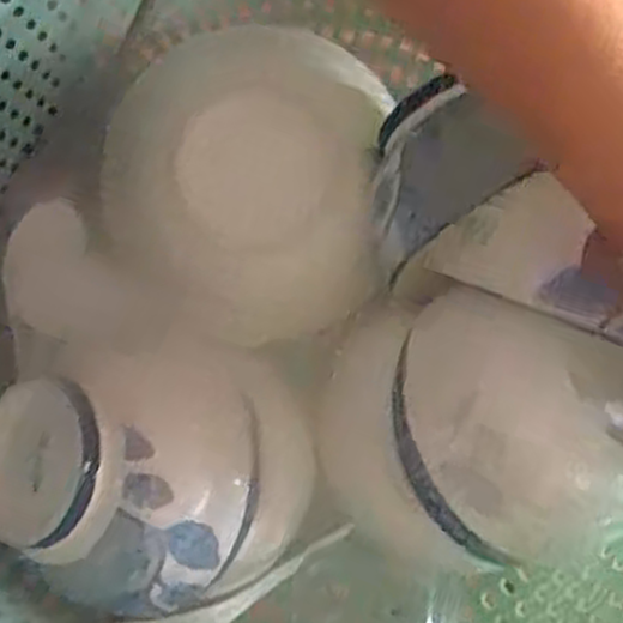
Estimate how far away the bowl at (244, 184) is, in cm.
43.0
